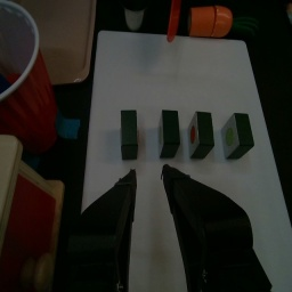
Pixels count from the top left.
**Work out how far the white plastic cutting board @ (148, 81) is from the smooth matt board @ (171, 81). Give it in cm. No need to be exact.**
4 cm

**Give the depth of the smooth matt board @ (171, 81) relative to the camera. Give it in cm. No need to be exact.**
28 cm

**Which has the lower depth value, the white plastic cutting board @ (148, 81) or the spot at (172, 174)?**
The spot at (172, 174)

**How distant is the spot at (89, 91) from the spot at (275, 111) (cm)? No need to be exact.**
29 cm

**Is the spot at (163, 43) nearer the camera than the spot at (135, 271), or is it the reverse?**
The spot at (135, 271)

